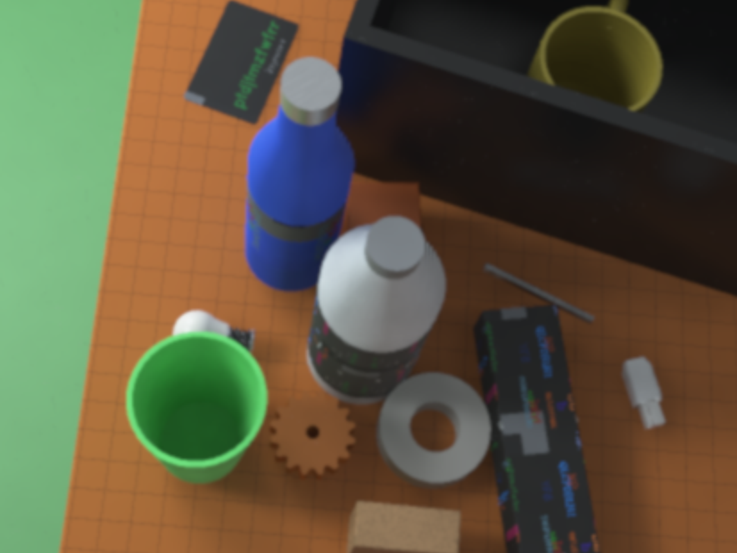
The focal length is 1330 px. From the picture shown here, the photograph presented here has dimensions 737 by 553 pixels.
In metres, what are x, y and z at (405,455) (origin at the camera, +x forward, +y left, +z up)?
(0.820, -0.023, -0.110)

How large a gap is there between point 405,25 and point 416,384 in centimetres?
26.9

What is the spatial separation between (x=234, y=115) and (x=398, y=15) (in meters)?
0.142

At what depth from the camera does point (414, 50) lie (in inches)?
29.33

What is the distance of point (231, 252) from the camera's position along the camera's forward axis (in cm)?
87.4

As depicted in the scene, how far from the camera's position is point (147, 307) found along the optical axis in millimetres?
855

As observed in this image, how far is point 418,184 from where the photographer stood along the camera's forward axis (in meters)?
0.853

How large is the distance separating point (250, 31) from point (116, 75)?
0.871 meters

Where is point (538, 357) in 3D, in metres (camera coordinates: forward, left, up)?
(0.830, -0.106, -0.051)

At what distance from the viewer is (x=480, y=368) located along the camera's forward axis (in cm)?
85.6

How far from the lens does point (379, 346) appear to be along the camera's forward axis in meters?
0.731

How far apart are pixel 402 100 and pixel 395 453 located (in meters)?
0.216

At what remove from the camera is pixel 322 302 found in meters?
0.735

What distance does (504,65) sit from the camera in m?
0.939

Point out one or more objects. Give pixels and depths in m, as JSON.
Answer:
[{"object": "bottle", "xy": [298, 181], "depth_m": 0.721}, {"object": "gear", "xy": [322, 425], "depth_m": 0.823}]
